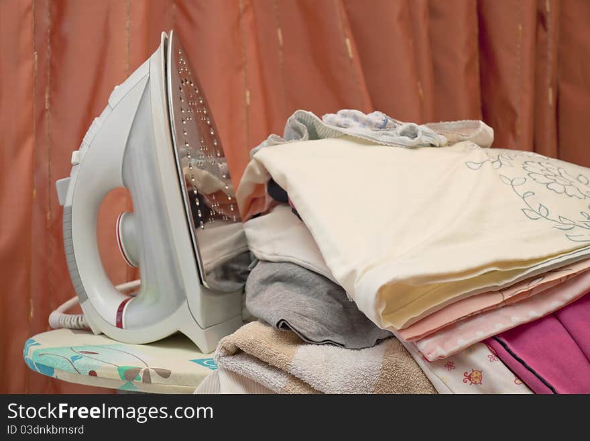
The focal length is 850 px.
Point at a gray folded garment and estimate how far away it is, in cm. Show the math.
Pixel: (308, 306)
Edges: (249, 278), (380, 339)
Size in pixels = √((380 − 249)² + (339 − 278)²) = 145 px
True size ≈ 12.9 cm
Depth = focal length × true size ÷ size in pixels = 850 × 12.9 ÷ 145 = 75.6 cm
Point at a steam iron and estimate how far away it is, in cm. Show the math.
Pixel: (163, 211)
Edges: (163, 34), (166, 335)
Size in pixels = √((166 − 163)² + (335 − 34)²) = 301 px
True size ≈ 29.5 cm
Depth = focal length × true size ÷ size in pixels = 850 × 29.5 ÷ 301 = 83.3 cm
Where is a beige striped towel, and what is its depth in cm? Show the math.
Pixel: (320, 364)
Edges: (217, 350), (432, 386)
Size in pixels = √((432 − 217)² + (386 − 350)²) = 218 px
True size ≈ 17.6 cm
Depth = focal length × true size ÷ size in pixels = 850 × 17.6 ÷ 218 = 68.6 cm
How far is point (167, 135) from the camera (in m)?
0.798
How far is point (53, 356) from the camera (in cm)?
80.2
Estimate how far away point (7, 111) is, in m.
1.087
